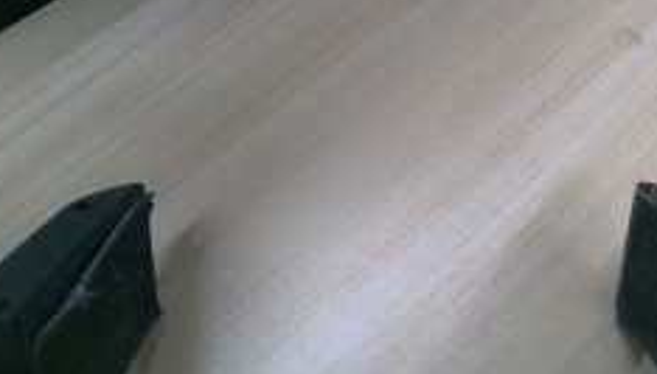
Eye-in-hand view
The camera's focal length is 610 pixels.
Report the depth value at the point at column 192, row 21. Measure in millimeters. From the lens, the point at column 192, row 21 is about 133 mm away.
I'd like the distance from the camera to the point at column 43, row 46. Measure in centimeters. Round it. The point at column 43, row 46 appears at a camera distance of 13 cm.
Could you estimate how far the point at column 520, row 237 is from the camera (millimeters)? The camera is separated from the point at column 520, row 237 by 110 mm.
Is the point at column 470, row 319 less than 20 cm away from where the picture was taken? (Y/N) Y
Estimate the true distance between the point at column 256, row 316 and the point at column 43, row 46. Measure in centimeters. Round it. The distance from the point at column 256, row 316 to the point at column 43, row 46 is 8 cm.
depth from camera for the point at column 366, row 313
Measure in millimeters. In camera coordinates, the point at column 366, row 313 has a depth of 103 mm.
